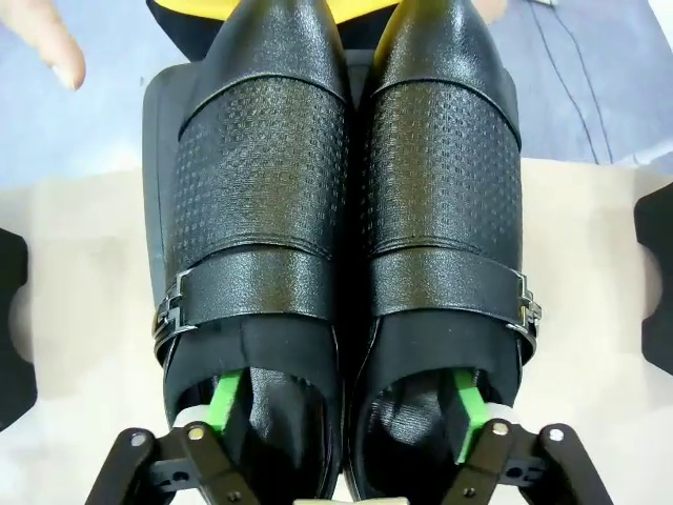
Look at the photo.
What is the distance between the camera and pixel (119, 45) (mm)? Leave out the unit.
1143

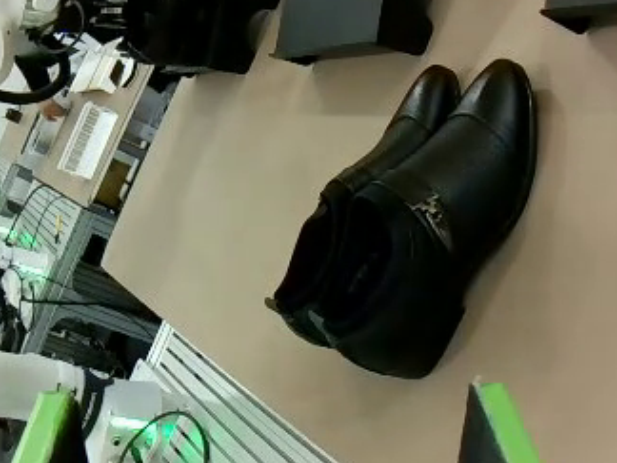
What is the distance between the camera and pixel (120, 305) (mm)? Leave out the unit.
2256

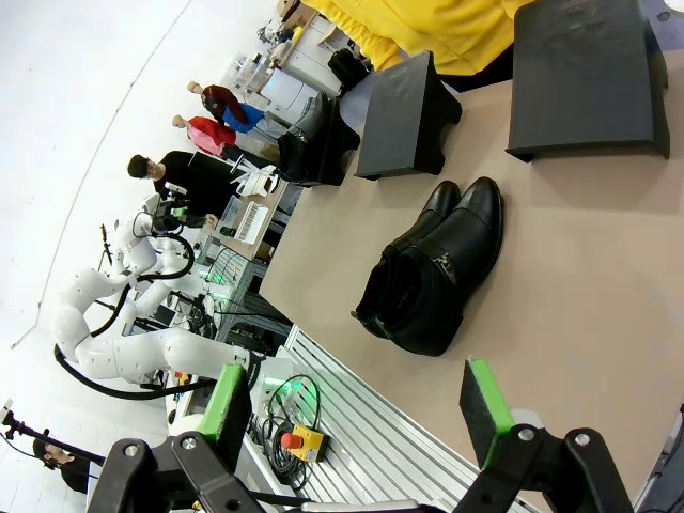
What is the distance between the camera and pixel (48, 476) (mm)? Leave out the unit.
1856

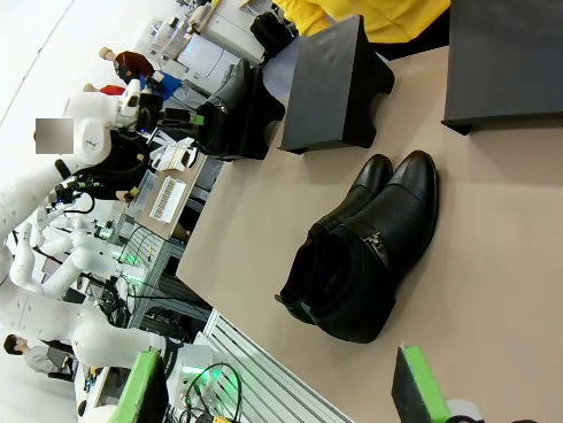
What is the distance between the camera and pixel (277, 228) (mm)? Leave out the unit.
845

